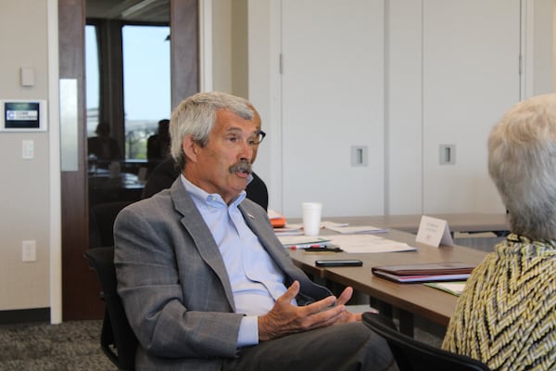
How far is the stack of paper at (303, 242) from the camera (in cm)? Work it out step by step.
Opposite edges: (280, 242), (329, 241)
Actual size ≈ 19.9 cm
Size in the image = sqrt((329 - 280)^2 + (242 - 241)^2) = 49 px
Focal length ≈ 740 px
Depth = focal length * actual size / size in the image = 740 * 19.9 / 49 = 300.5 cm
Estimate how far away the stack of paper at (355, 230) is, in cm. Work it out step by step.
Opposite edges: (329, 230), (385, 229)
Actual size ≈ 25.8 cm
Size in the image = sqrt((385 - 329)^2 + (230 - 229)^2) = 56 px
Depth = focal length * actual size / size in the image = 740 * 25.8 / 56 = 340.9 cm
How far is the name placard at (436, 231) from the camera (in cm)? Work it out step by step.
Opposite edges: (415, 239), (452, 239)
Actual size ≈ 14.9 cm
Size in the image = 452 - 415 = 37 px
Depth = focal length * actual size / size in the image = 740 * 14.9 / 37 = 298.0 cm
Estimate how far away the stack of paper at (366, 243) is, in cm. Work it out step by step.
Opposite edges: (330, 243), (407, 244)
Actual size ≈ 30.4 cm
Size in the image = sqrt((407 - 330)^2 + (244 - 243)^2) = 77 px
Depth = focal length * actual size / size in the image = 740 * 30.4 / 77 = 292.2 cm
